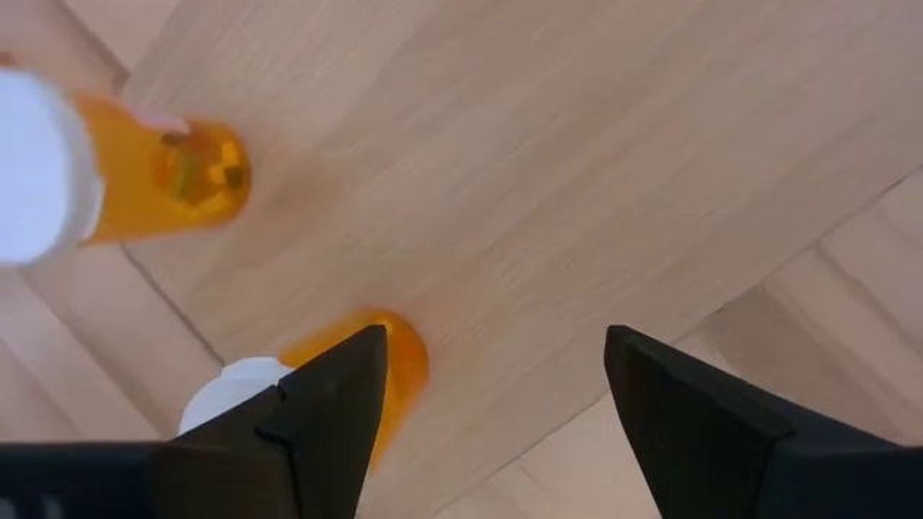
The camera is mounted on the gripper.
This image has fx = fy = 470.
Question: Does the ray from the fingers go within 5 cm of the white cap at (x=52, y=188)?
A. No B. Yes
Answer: A

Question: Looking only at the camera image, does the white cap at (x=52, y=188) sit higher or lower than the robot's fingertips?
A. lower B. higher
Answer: B

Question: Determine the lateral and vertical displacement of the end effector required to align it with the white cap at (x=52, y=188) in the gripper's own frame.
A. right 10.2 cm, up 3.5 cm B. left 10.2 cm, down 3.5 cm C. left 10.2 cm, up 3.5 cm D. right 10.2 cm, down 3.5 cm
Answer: C

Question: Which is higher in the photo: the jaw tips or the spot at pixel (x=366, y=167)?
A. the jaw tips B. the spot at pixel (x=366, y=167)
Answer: B

